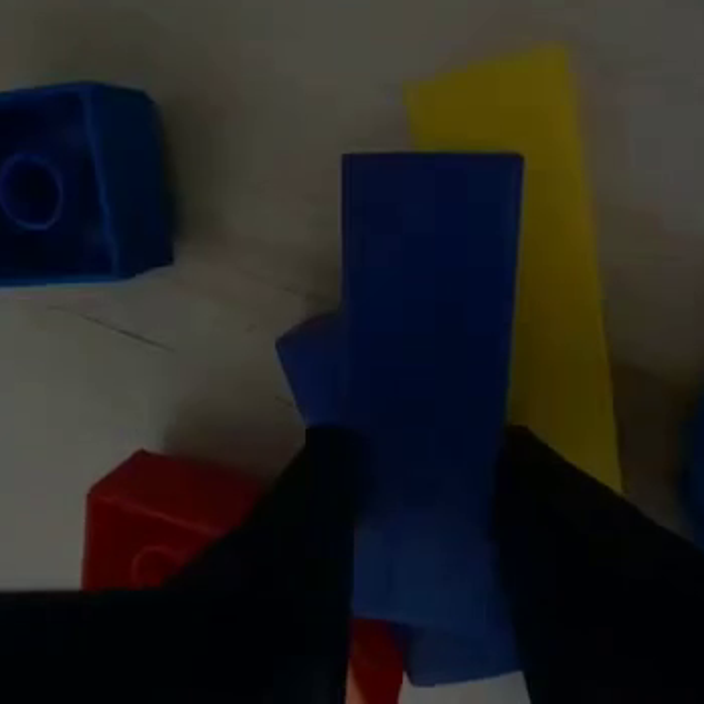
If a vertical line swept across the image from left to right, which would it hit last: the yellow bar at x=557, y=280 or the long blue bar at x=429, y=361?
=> the yellow bar
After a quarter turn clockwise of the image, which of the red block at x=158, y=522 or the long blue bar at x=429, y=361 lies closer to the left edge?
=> the red block
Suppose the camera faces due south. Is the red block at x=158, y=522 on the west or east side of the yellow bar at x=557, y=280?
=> east
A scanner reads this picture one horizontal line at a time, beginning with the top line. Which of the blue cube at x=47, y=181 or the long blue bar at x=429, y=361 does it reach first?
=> the blue cube
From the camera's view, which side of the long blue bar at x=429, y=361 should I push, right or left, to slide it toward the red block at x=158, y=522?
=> right
